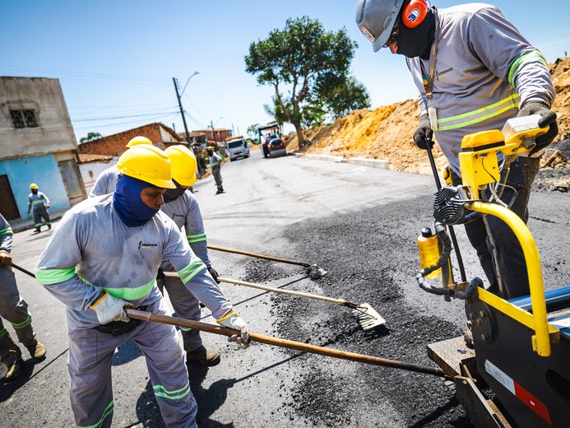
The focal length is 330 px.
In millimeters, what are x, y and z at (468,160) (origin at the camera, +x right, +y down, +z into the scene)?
(797, -233, 1427)

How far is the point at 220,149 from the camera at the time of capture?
64130 mm

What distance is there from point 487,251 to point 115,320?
259 cm

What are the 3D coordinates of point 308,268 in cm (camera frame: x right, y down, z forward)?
(32, 76, 460)

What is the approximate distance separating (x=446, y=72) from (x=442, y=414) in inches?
85.1

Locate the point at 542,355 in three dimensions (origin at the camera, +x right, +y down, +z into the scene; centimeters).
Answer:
(90, 49, 115)

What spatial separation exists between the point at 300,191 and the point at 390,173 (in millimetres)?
3058

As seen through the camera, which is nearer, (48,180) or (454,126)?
(454,126)

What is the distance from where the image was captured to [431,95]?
92.8 inches

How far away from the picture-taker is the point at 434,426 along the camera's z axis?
1.98m

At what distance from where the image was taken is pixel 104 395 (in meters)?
2.28

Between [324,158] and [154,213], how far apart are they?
62.0 feet

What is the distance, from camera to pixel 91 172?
25.9 meters

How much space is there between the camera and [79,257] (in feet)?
6.88

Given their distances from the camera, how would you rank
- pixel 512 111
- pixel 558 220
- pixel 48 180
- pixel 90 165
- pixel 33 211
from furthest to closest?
pixel 90 165, pixel 48 180, pixel 33 211, pixel 558 220, pixel 512 111

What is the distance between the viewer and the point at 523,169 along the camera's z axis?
1871 mm

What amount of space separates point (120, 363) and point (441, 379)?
296 centimetres

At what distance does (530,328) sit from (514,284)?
0.79 metres

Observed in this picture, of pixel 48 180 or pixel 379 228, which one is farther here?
pixel 48 180

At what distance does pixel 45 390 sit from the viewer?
10.5 feet

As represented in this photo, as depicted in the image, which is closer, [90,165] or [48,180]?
[48,180]

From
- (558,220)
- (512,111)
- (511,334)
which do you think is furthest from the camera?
(558,220)

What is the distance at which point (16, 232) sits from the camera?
53.8 ft
